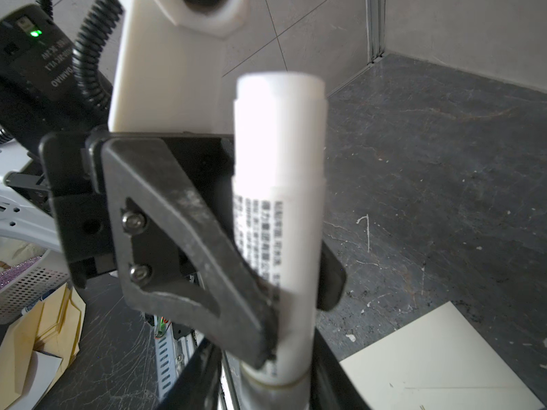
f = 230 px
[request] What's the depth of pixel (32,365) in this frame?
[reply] 49.9 centimeters
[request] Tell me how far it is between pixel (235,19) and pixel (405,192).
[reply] 42.5 centimeters
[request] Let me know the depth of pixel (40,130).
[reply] 12.6 centimeters
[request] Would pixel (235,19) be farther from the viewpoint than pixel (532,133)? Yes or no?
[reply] No
